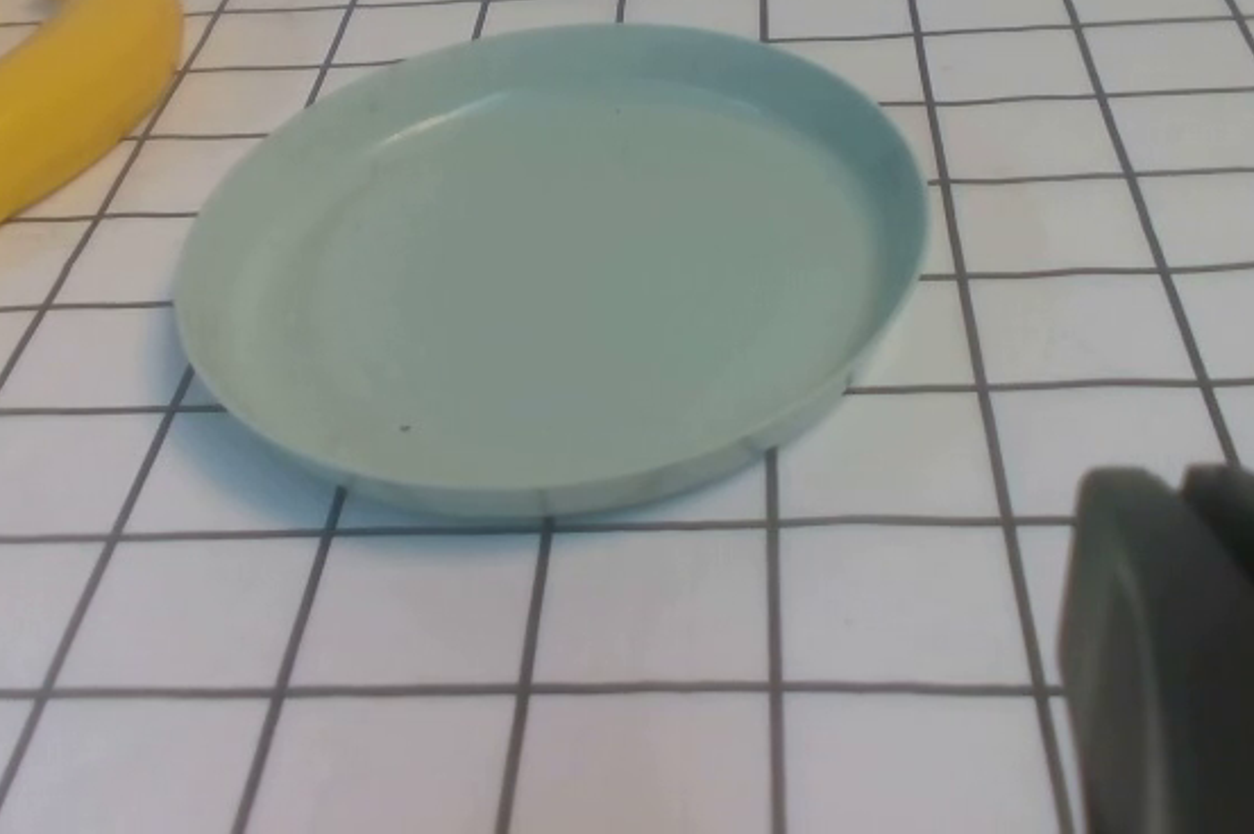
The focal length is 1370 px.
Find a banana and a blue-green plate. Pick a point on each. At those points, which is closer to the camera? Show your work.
Banana: pixel (48, 96), depth ≈ 40.4 cm
Blue-green plate: pixel (549, 257), depth ≈ 36.6 cm
Depths: 36.6 < 40.4
Answer: blue-green plate
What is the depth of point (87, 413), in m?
0.342
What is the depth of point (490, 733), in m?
0.266
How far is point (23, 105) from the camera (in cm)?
39.9
